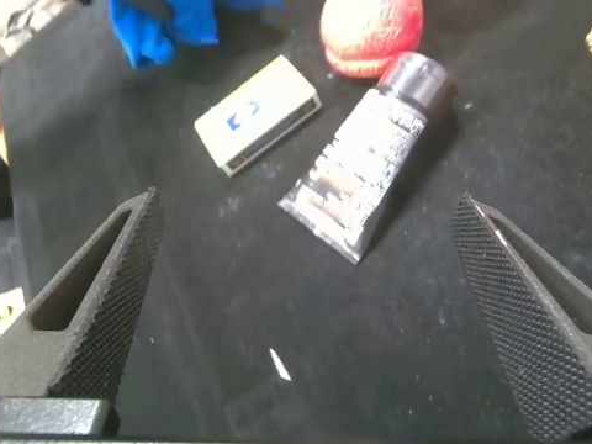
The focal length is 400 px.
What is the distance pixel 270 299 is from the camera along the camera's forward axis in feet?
0.89

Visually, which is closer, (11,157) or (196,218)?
(196,218)

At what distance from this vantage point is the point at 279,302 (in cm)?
26.6

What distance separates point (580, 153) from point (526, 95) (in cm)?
5.2

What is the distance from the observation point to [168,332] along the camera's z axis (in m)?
0.29

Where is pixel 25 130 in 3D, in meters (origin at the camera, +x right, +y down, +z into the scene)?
(-0.356, -0.121, 0.508)

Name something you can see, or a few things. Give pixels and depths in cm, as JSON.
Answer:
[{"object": "peach", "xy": [371, 30], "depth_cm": 27.1}, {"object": "tube", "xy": [370, 176], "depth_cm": 25.3}, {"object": "box", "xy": [254, 111], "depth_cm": 33.1}]

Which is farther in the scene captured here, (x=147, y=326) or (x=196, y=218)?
(x=196, y=218)

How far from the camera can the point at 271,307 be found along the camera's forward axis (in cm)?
26.7

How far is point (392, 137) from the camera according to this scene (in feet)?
0.81

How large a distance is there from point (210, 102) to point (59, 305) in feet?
1.08

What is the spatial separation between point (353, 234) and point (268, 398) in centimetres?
11.4

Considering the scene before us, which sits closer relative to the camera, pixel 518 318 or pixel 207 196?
pixel 518 318

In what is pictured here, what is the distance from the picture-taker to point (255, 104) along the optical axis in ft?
1.10

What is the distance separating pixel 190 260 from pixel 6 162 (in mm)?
359

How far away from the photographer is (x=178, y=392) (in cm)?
26.6

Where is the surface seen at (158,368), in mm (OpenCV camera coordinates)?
(-98, 105, 280)

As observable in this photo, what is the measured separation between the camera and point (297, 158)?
0.31 metres
